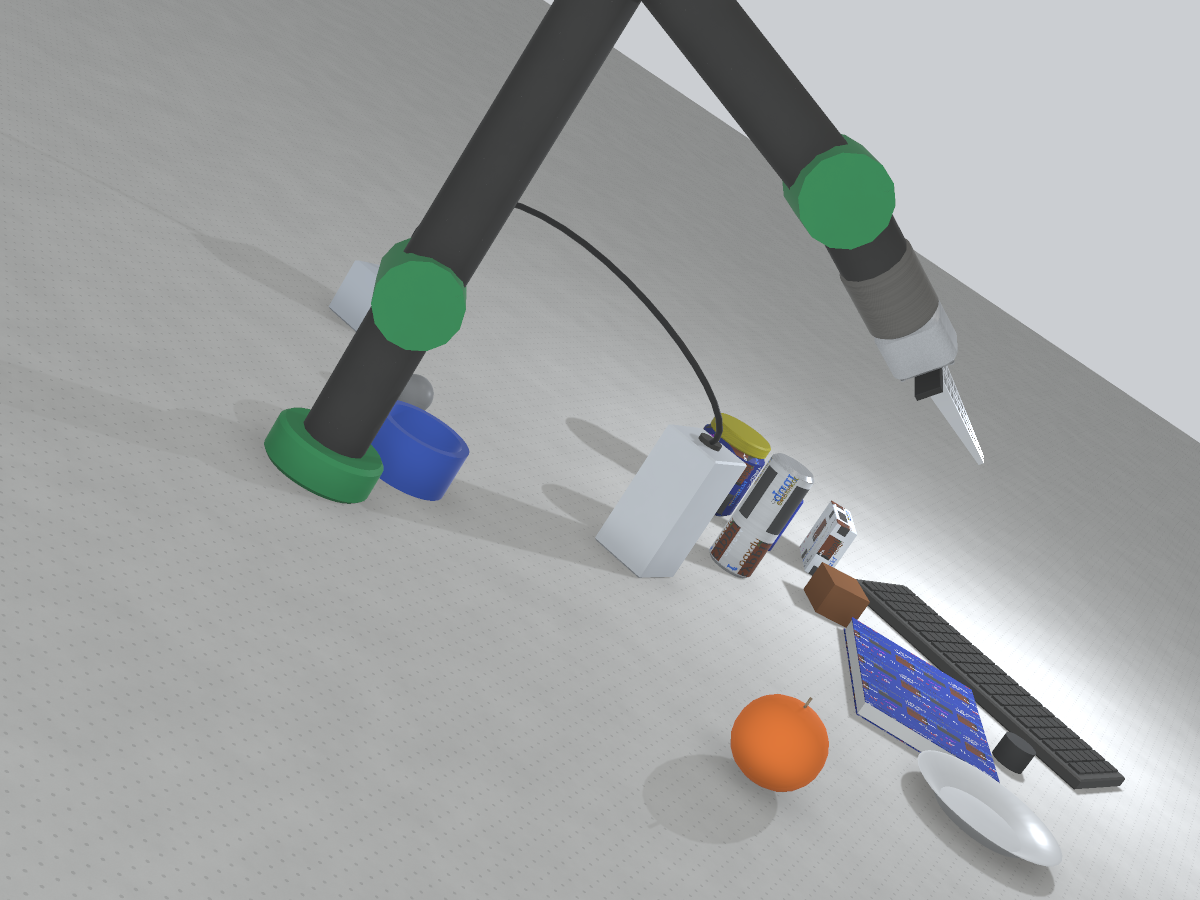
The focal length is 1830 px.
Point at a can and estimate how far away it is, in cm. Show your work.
Position in the image: (761, 515)
Edge pixels: (725, 570), (797, 462)
Size in the image = sqrt((797 - 725)^2 + (570 - 462)^2) = 130 px
Real size: about 14.0 cm
Distance = focal length * real size / size in the image = 1830 * 14.0 / 130 = 197.1 cm
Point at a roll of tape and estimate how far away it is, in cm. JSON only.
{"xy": [415, 457], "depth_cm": 162.2}
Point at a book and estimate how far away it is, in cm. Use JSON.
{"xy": [914, 699], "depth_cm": 187.6}
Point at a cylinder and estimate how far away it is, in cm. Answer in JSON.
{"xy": [1013, 752], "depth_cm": 190.2}
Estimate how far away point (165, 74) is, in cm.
249.7
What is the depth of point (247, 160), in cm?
234.1
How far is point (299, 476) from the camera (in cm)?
151.0
